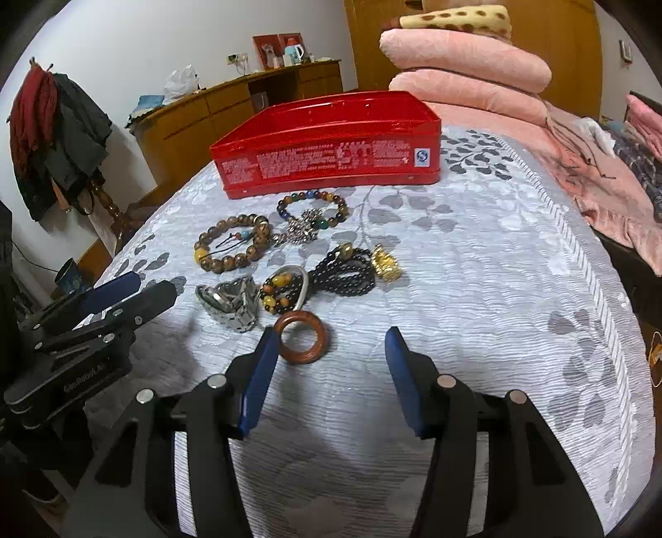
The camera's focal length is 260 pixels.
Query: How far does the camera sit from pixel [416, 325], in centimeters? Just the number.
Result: 13.6
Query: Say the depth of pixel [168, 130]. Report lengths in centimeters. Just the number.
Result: 110.1
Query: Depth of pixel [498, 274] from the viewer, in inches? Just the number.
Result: 5.8
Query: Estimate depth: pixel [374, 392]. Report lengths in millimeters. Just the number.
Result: 113
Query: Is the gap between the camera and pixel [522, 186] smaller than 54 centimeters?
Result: yes
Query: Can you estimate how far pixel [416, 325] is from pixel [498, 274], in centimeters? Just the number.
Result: 7.4
